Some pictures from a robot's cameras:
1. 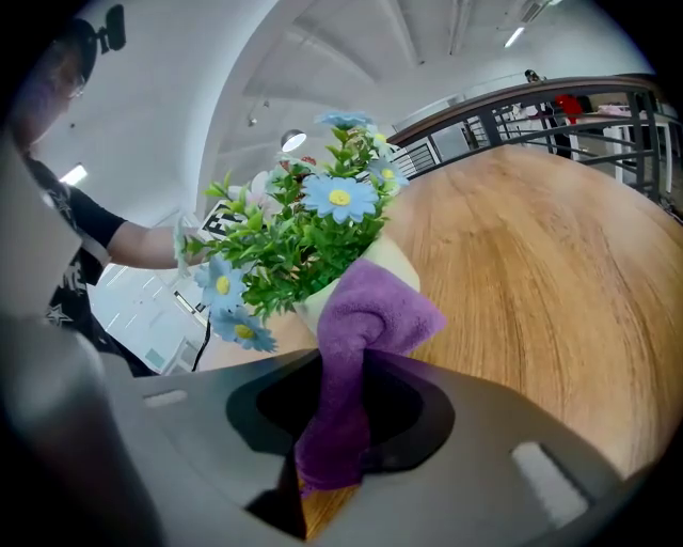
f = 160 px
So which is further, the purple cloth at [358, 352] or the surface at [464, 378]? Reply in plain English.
The purple cloth at [358, 352] is more distant.
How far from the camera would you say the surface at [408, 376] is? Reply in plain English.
Depth: 6.3 cm.
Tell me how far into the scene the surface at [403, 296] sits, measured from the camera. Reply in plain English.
Estimated at 10.0 cm.
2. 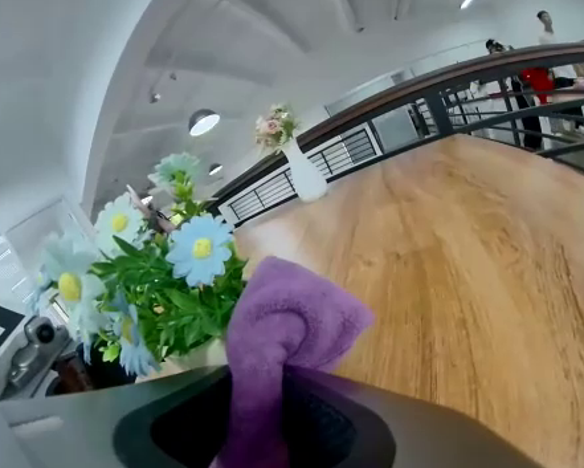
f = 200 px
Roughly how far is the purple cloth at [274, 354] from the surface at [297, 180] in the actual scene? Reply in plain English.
Straight line: 63.1 cm.
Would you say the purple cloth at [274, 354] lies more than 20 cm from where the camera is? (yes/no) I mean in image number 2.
No
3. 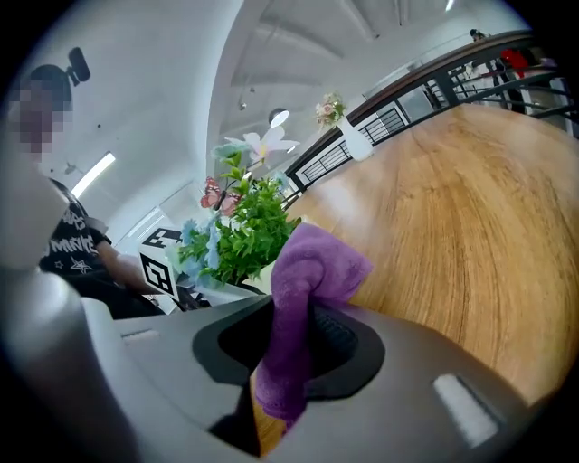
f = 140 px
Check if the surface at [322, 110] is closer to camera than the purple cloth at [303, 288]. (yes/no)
No
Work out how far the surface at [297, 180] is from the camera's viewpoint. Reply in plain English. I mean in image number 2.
Approximately 67.1 cm.
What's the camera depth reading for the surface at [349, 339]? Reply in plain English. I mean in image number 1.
Roughly 9.5 cm from the viewpoint.
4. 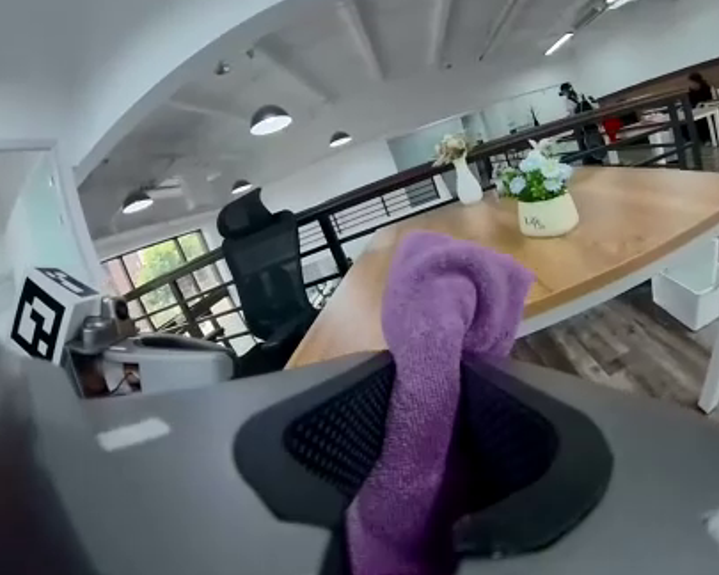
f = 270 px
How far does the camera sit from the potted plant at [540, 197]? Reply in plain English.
It's roughly 41.8 cm from the lens.
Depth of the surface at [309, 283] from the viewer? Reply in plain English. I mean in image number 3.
Looks like 9.9 cm.
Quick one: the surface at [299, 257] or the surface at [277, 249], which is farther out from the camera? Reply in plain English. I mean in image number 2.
I think the surface at [277, 249].
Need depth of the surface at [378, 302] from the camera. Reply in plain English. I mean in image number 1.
Close to 9.9 cm.
